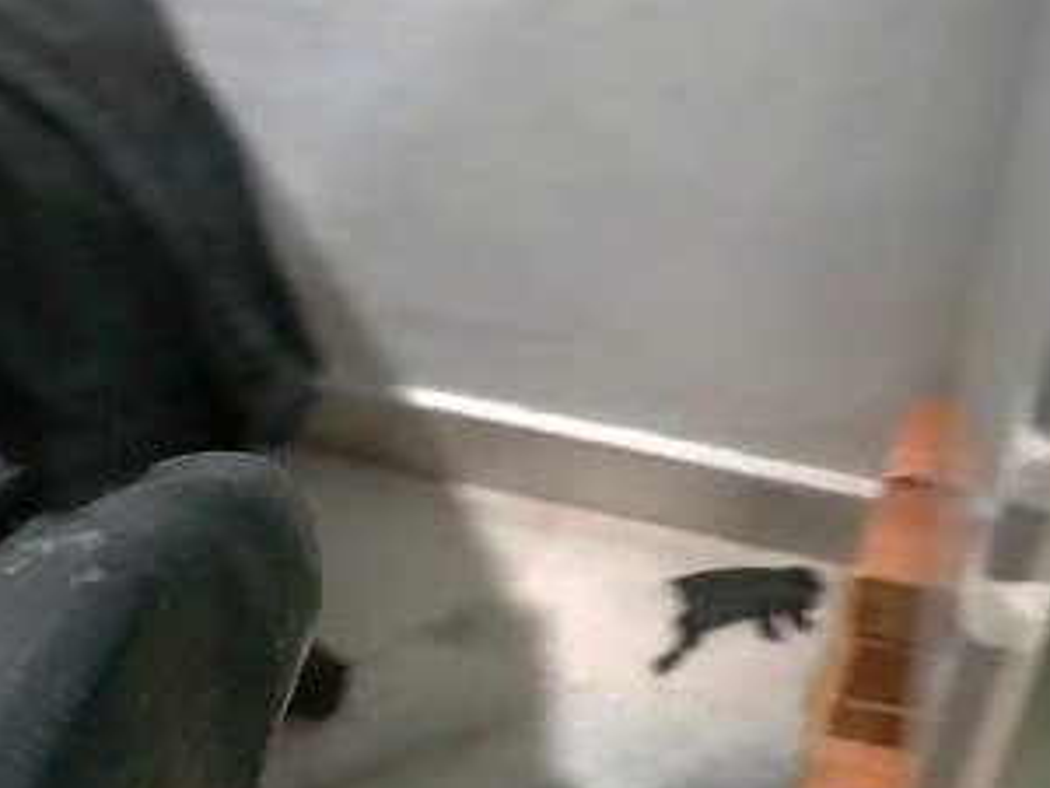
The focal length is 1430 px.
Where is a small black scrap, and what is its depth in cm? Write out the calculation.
Position in the image: (778, 597)
Edge pixels: (678, 623), (822, 579)
Apparent size = √((822 − 678)² + (623 − 579)²) = 151 px
Physical size ≈ 12.2 cm
Distance from the camera = focal length × physical size / apparent size = 1430 × 12.2 / 151 = 115.5 cm
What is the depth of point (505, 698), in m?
1.035
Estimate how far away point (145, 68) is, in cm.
73.1
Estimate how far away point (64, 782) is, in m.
0.063
